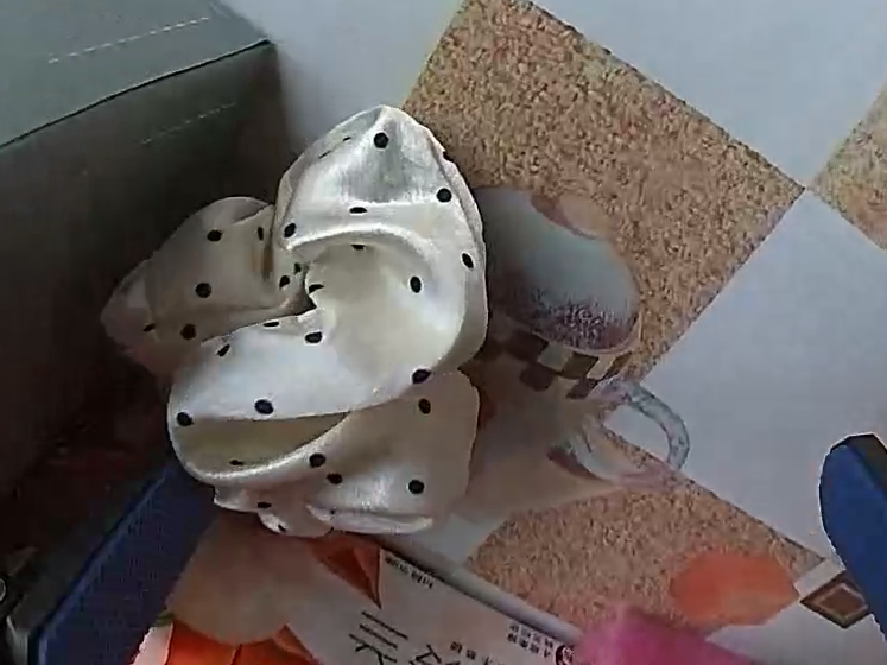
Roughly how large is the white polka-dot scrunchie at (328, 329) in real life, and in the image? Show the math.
Actual span ≈ 6.5 cm
Edge pixels: (246, 197), (444, 516)
Span in pixels = √((444 - 246)² + (516 - 197)²) = 375 px
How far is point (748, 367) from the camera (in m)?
0.14
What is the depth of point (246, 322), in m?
0.11
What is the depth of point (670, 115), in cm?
12.0
